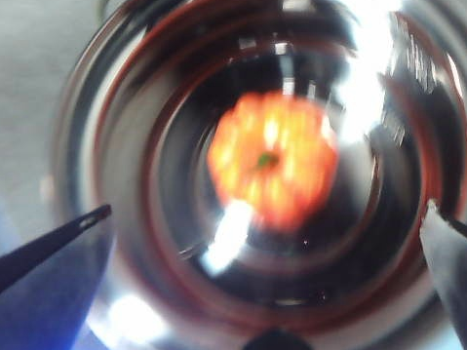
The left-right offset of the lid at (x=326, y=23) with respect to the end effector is 36 millimetres to the right.
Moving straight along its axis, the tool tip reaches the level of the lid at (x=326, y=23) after 167 millimetres.
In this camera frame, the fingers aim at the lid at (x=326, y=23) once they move up.
